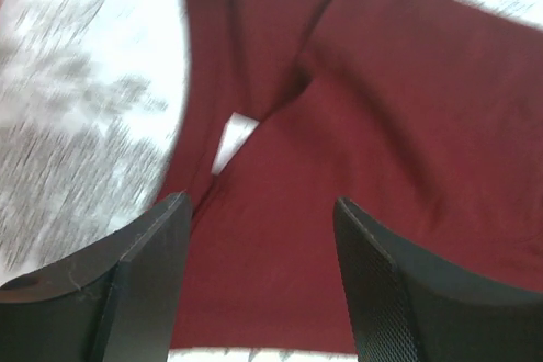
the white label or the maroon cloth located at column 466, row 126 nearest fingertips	The white label
